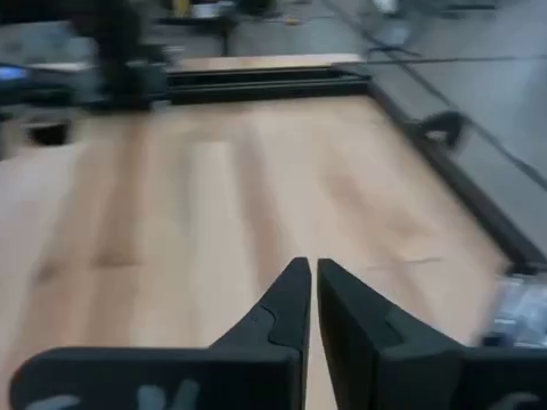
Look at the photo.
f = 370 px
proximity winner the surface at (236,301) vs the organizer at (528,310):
The organizer at (528,310)
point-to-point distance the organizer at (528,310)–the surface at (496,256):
19 cm
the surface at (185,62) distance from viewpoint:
62 cm
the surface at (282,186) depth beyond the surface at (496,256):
7 cm
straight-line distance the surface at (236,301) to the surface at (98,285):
11 cm
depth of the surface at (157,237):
33 cm
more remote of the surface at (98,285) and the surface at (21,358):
The surface at (98,285)
